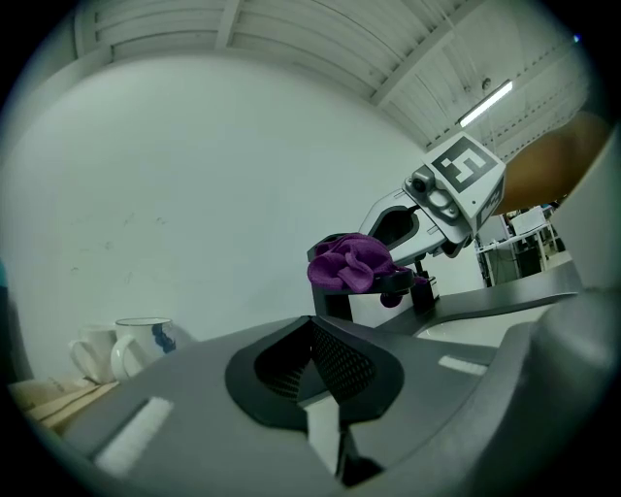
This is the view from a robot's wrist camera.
From where the picture was taken, the surface at (391, 165) is about 69 cm away.
The Euclidean distance from the surface at (383, 288) to the surface at (367, 188) measures 44 cm.
The faucet @ (337, 302) appears at a camera distance of 20 cm.
A string stretched from the faucet @ (337, 302) to the cloth @ (350, 262) would measure 9 cm.
In camera coordinates, the cloth @ (350, 262) has a depth of 13 cm.
In camera coordinates, the surface at (310, 322) has a depth of 10 cm.
The distance between the lens and the surface at (224, 331) is 19 cm.
